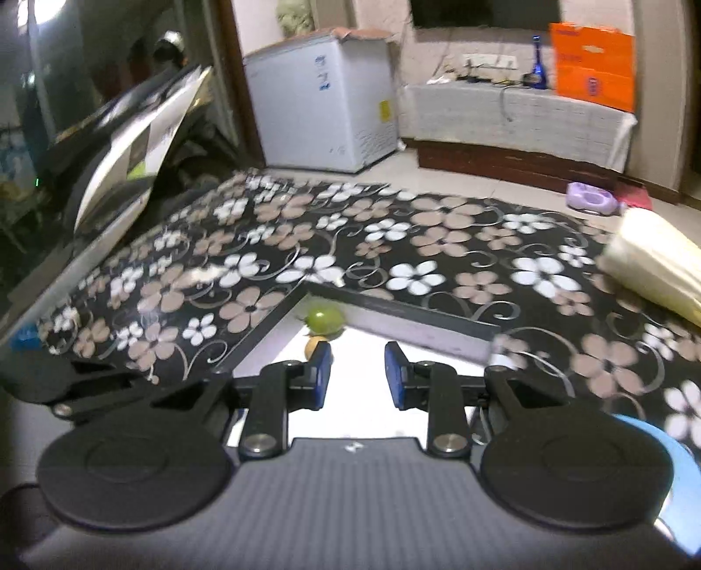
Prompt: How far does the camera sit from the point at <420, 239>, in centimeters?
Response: roughly 39.7 centimeters

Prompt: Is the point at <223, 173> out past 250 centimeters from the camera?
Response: no

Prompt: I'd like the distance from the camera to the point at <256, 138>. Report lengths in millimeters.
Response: roughly 2119 millimeters

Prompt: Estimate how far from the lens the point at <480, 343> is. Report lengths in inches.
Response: roughly 8.6 inches

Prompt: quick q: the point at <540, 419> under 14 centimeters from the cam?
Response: yes

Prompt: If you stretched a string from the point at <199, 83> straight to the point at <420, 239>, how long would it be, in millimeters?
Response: roughly 1133 millimeters

